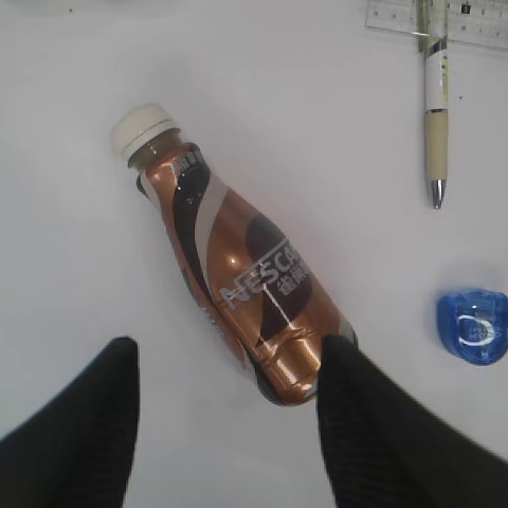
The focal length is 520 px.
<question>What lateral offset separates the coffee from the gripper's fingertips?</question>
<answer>0.4 cm right.</answer>
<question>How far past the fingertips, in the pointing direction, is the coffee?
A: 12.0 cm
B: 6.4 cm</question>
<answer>A</answer>
